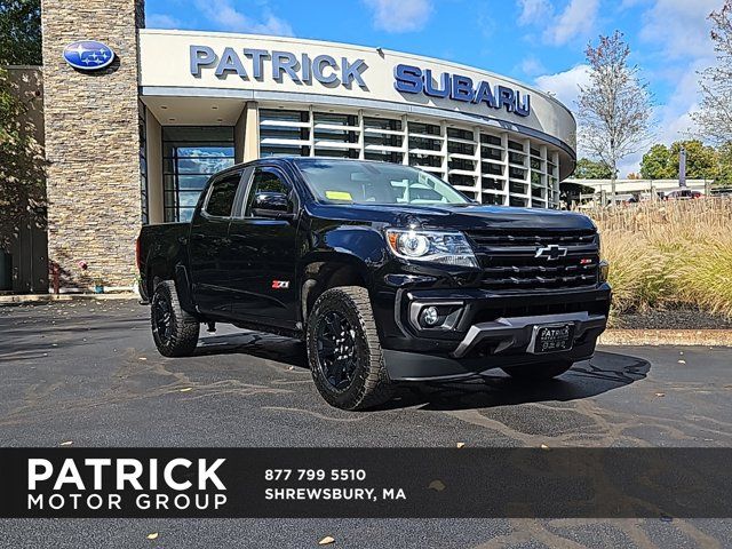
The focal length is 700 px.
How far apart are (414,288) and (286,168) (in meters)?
2.03

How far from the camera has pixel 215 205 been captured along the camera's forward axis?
673 cm

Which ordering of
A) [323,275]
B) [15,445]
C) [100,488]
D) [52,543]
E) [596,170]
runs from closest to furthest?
[52,543] < [100,488] < [15,445] < [323,275] < [596,170]

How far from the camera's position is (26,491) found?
134 inches

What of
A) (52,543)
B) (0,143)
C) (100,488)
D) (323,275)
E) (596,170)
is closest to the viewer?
(52,543)

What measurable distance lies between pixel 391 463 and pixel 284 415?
1.24m

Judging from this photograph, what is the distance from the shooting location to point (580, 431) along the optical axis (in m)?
4.40

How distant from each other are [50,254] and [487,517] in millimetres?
18343

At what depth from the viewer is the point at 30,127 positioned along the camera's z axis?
1978 cm

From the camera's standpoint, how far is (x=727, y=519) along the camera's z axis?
9.96 feet

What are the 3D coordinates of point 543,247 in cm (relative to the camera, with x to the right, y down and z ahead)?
(121, -18, 475)

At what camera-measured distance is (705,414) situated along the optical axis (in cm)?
487

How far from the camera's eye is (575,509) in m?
3.15

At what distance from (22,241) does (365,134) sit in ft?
35.8

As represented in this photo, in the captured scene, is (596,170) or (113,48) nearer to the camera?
(113,48)

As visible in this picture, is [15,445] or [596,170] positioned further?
[596,170]

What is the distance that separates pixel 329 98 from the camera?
19.9m

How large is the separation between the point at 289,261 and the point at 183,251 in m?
1.99

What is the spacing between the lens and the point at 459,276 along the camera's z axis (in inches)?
173

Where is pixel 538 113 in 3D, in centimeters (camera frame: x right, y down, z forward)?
(636, -594, 2586)

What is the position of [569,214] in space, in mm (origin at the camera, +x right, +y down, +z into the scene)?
(1481, -438, 5105)

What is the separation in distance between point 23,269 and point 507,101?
54.0 feet

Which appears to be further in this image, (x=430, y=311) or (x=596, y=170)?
(x=596, y=170)
